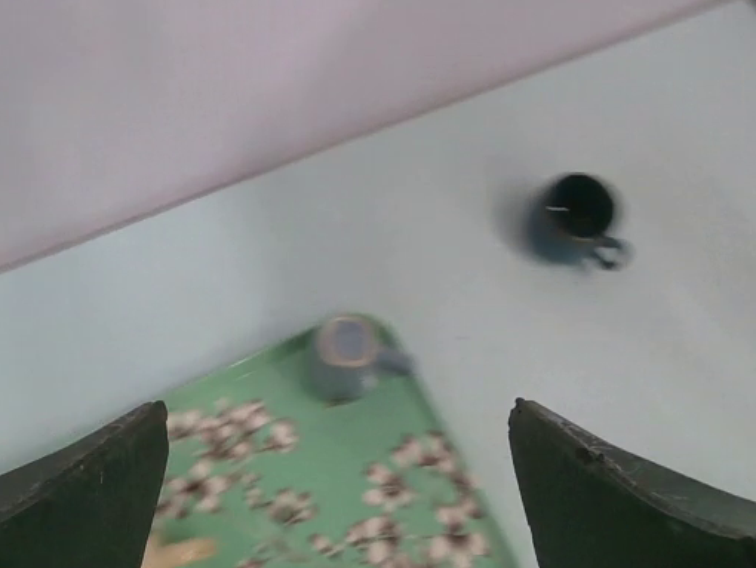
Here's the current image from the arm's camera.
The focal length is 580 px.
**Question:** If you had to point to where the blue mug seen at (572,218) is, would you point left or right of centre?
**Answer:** right

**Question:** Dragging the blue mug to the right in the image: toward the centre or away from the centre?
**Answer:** away from the centre

